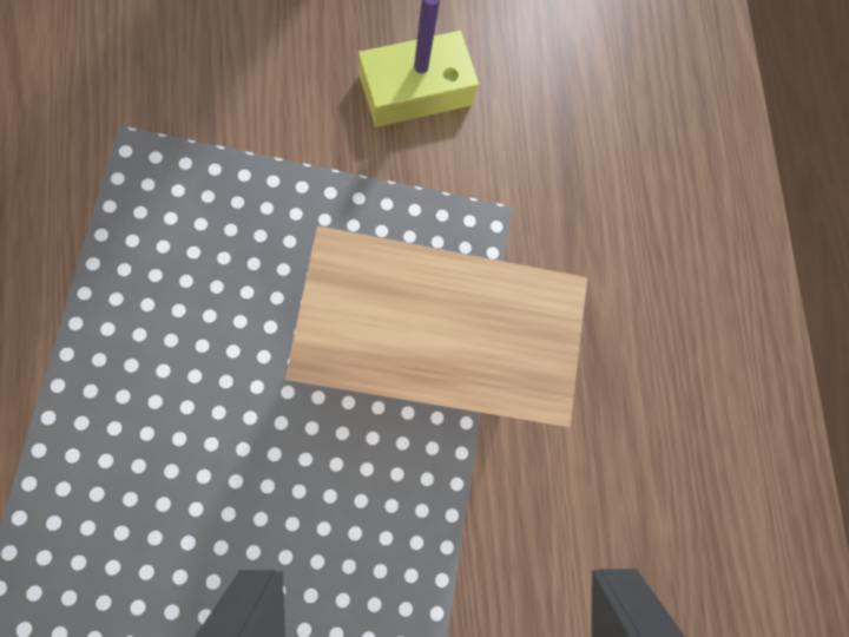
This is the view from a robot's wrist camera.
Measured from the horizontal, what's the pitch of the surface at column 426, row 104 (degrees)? 90°
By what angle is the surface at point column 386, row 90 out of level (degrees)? 0°
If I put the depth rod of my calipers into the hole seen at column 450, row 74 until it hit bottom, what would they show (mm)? 5mm
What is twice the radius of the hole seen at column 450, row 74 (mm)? 11mm
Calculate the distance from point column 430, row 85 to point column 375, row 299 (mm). 194mm
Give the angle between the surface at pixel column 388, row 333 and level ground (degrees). 0°
